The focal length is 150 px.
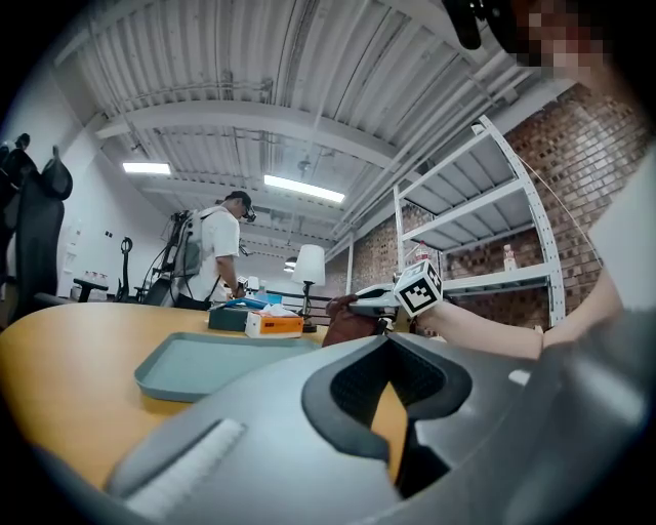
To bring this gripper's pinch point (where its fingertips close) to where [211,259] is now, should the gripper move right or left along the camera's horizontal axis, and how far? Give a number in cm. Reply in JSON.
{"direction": "left", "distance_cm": 67.4}

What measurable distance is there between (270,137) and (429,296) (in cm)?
265.1

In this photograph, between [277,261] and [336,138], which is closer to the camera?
[336,138]

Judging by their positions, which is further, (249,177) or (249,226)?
(249,226)

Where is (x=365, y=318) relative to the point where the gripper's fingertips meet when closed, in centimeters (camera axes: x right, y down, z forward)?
(7.2, 7.6, 22.0)

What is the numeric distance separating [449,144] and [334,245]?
3.577m

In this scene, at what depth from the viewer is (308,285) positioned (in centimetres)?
69.8

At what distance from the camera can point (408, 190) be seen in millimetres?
1199

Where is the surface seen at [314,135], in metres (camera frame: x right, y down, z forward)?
(-0.177, -1.409, 1.465)

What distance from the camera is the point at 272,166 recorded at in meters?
2.386

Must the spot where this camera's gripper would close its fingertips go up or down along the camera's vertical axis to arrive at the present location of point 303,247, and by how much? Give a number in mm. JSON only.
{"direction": "up", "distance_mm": 115}

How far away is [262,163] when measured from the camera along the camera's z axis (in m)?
2.305

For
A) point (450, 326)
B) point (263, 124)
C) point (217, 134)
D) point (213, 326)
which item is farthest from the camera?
point (217, 134)

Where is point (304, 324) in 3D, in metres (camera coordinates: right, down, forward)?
(-0.106, 0.273, 0.628)

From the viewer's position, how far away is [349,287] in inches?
134.11

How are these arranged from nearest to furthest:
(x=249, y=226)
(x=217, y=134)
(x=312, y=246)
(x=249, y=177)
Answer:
(x=312, y=246) → (x=217, y=134) → (x=249, y=177) → (x=249, y=226)

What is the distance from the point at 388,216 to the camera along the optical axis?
8.670ft

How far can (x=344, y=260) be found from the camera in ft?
12.728

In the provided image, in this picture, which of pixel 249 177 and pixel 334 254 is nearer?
pixel 249 177

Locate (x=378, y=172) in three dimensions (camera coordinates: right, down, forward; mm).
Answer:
(803, -1448, 2287)

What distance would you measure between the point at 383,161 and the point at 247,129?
1.957m

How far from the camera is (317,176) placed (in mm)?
2561

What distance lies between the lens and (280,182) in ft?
6.325

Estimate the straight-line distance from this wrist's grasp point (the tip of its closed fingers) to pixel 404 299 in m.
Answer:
0.195

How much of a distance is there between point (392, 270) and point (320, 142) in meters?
2.010

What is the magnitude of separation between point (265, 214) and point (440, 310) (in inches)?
157.55

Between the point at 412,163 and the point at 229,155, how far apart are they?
289.9cm
